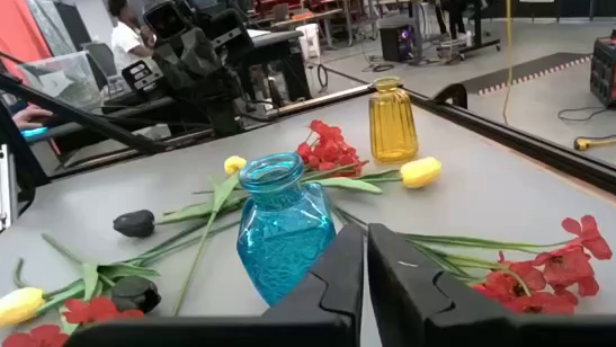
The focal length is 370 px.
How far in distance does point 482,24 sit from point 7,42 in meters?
6.508

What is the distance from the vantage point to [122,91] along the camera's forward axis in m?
1.107

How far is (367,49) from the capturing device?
6.493 m

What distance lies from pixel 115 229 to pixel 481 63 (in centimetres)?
532.5

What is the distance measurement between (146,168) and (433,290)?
0.701 meters

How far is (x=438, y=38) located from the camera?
5703 mm

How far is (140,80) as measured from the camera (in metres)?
0.546

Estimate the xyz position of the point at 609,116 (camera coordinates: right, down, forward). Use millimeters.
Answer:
(2335, -441, 2686)

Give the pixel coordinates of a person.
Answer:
[134, 19]

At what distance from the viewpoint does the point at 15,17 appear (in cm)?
448.4

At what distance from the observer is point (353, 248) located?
8.6 cm

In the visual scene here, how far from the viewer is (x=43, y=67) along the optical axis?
1213 mm

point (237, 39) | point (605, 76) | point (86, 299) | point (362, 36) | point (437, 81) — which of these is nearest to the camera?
point (86, 299)

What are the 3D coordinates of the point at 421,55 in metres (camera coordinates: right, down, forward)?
(1.789, -1.841, 5.677)

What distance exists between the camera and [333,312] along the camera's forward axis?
5.9cm

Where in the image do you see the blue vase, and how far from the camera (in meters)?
(282, 229), 0.247 meters

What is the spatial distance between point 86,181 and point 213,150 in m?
0.236

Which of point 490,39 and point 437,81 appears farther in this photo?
point 490,39

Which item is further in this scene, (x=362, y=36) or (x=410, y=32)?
(x=362, y=36)
